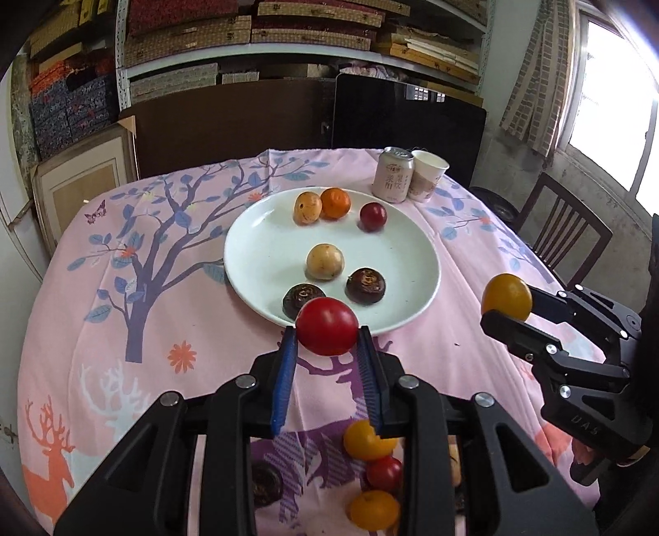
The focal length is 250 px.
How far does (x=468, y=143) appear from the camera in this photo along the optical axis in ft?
3.908

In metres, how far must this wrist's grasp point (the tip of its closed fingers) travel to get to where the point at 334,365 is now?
0.106

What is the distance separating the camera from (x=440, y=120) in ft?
3.439

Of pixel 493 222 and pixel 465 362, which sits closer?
pixel 465 362

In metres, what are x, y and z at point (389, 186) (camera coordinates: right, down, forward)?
(0.109, -0.147, 0.412)

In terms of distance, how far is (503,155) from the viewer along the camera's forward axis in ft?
3.851

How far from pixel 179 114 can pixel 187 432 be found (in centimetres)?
112.2

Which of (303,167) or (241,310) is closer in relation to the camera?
(241,310)

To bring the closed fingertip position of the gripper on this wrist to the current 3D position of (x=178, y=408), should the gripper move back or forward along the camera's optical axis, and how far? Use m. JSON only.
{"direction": "back", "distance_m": 0.070}

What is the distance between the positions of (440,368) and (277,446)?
172 millimetres

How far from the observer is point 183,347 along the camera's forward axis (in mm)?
214

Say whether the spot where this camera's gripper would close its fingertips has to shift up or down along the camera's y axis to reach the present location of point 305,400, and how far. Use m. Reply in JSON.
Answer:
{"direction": "down", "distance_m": 0.076}

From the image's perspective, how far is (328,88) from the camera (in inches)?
35.54

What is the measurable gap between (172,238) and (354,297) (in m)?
0.262

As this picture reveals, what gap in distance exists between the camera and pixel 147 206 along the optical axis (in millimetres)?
357

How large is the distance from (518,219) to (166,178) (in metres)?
1.089

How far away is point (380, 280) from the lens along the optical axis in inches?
10.41

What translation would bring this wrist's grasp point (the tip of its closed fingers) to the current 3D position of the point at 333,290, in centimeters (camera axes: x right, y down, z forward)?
(0.8, -1.4, 14.7)

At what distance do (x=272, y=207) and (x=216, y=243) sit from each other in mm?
93

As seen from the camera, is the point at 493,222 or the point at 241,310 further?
the point at 493,222

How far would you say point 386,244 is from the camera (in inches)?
13.57

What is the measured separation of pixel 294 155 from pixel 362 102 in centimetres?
63.8

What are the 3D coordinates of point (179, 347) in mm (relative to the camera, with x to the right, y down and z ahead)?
(-145, 74, 213)

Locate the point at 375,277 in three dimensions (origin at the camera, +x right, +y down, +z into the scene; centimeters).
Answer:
(5.2, 0.6, 26.6)

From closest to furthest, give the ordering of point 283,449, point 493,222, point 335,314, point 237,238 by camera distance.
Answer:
point 335,314, point 283,449, point 237,238, point 493,222

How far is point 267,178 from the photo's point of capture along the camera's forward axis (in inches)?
17.43

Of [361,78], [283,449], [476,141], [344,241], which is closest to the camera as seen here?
[283,449]
